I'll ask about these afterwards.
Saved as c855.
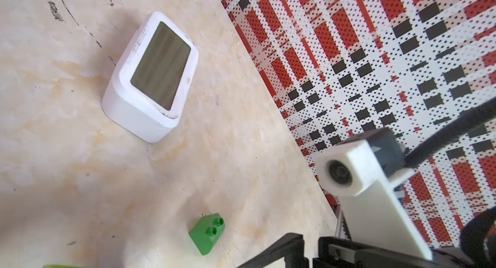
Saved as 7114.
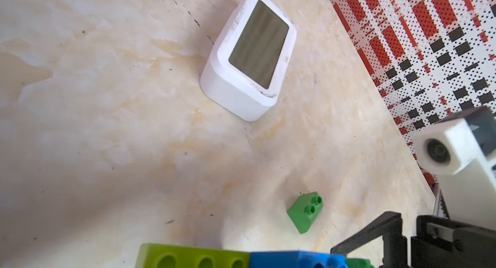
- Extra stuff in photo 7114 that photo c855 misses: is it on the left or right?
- Left.
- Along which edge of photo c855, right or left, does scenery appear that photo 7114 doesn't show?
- Right.
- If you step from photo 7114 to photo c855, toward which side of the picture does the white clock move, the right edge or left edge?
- Left edge.
